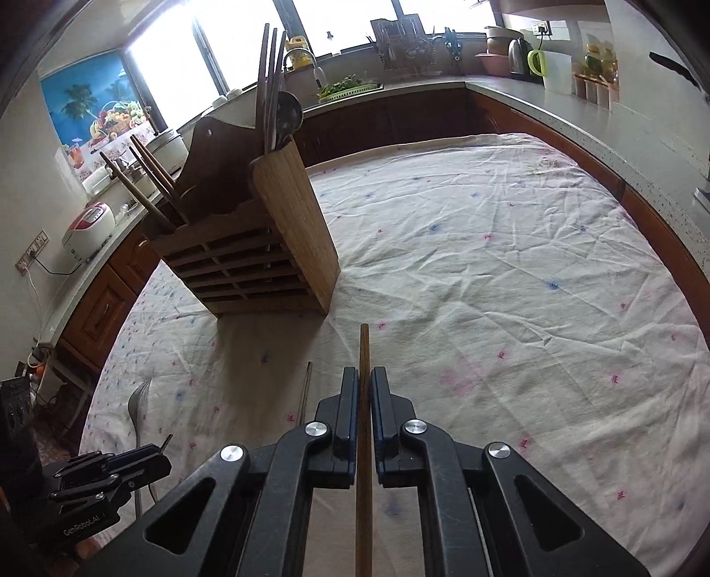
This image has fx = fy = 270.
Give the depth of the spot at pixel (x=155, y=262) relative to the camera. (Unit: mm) ~980 millimetres.
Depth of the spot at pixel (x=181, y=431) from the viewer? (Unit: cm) ~19.2 centimetres.
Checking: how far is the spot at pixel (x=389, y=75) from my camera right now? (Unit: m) ~1.093 metres.
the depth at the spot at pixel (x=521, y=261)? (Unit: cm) ~21.0 centimetres.
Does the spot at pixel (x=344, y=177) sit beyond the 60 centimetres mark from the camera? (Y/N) N.
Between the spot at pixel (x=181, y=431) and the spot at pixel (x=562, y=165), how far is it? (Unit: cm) ~57.6 centimetres.
